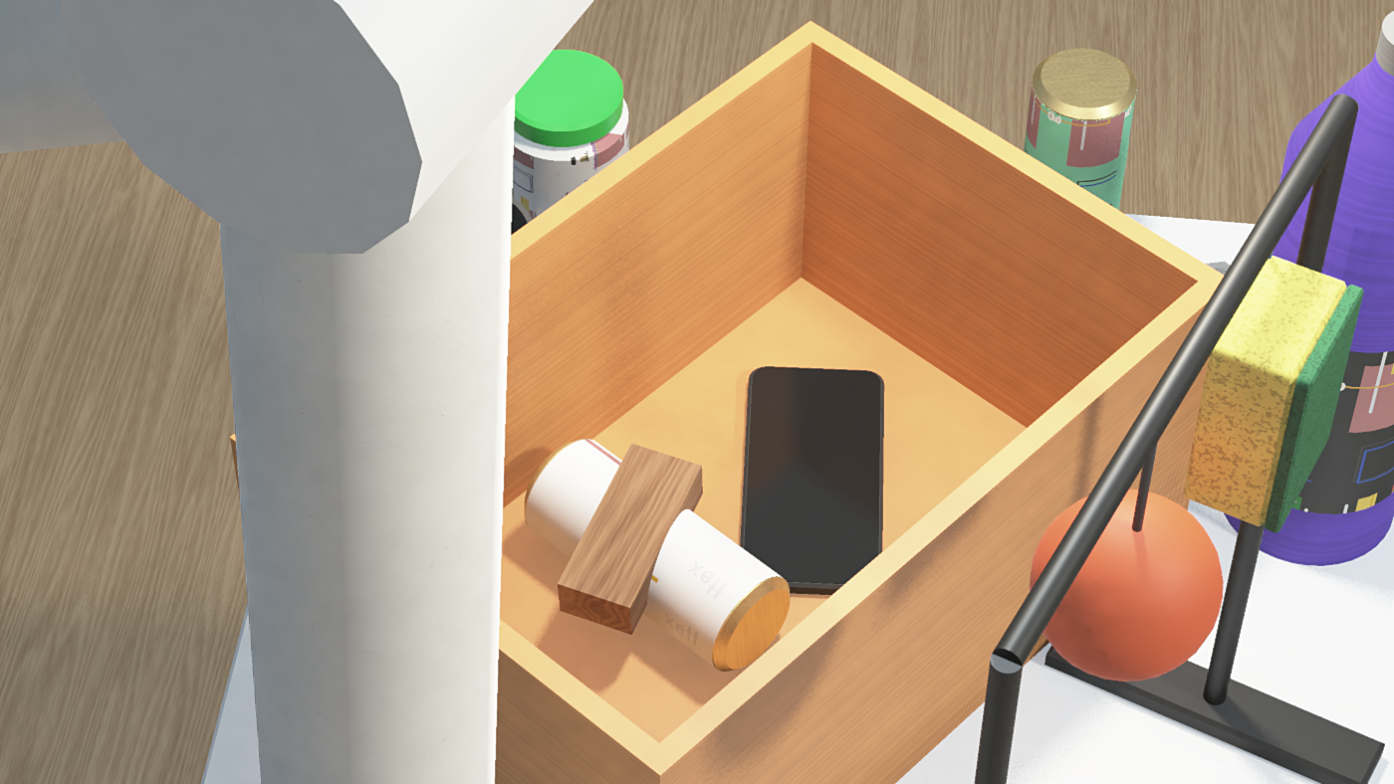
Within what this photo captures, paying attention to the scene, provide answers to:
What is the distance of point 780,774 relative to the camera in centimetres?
133.5

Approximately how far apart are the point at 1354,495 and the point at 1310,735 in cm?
12.3

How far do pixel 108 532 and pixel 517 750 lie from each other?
1.200 meters

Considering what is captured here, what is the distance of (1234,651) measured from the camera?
1.433m

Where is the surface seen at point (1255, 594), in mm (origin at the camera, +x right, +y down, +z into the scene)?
(273, 99, 1523)

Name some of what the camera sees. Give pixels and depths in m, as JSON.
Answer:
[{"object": "sponge", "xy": [1272, 393], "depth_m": 1.129}, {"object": "block", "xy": [627, 538], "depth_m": 1.471}]

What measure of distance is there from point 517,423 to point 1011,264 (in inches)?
9.98

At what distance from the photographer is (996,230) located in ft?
4.973

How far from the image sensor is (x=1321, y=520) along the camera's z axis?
1509 mm

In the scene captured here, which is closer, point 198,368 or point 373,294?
point 373,294

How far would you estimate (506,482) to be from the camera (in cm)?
154.0

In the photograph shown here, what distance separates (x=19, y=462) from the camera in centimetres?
251.2

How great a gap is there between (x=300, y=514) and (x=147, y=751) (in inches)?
59.46

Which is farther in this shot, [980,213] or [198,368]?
[198,368]

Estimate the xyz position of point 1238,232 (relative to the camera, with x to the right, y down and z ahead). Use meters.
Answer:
(0.294, -0.087, 1.690)

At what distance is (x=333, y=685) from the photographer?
918 millimetres

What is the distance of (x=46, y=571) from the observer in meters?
2.436

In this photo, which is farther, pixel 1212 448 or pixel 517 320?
pixel 517 320
